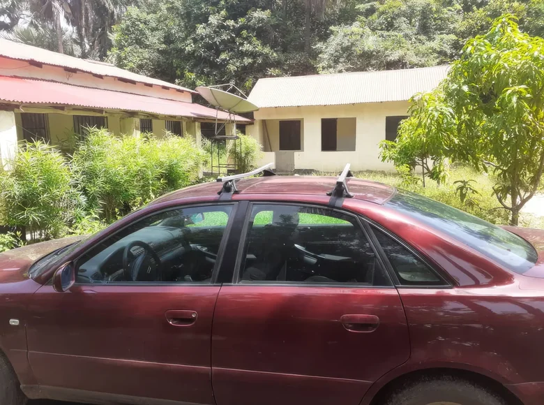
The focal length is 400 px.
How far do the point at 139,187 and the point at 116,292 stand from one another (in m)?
5.85

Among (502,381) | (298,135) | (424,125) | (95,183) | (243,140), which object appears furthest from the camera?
(298,135)

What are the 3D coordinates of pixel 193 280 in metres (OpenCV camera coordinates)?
(-0.43, 0.42, 2.20)

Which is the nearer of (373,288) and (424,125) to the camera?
(373,288)

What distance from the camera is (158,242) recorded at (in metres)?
2.77

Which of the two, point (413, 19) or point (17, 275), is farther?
point (413, 19)

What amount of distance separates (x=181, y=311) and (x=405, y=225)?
1.21 metres

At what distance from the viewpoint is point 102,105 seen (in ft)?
32.7

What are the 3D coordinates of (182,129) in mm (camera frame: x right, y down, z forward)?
(-3681, -2994, 16562)

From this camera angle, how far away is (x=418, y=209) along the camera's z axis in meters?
2.30

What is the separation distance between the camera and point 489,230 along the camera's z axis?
243 cm

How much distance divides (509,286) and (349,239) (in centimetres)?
75

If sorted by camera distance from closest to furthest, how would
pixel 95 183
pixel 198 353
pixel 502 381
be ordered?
pixel 502 381 < pixel 198 353 < pixel 95 183

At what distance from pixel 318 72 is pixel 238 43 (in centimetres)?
497

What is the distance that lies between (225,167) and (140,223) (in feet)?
43.3

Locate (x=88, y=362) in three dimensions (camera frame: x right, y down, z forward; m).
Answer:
(-1.01, 0.88, 2.21)

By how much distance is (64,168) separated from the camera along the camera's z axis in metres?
6.30

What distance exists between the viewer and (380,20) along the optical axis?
23.6 m

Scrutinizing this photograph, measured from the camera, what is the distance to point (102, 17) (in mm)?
32375

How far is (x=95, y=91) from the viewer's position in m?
11.8

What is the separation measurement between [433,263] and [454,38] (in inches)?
963

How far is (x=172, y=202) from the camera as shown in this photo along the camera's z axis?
7.72 feet

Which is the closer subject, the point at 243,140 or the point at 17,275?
the point at 17,275
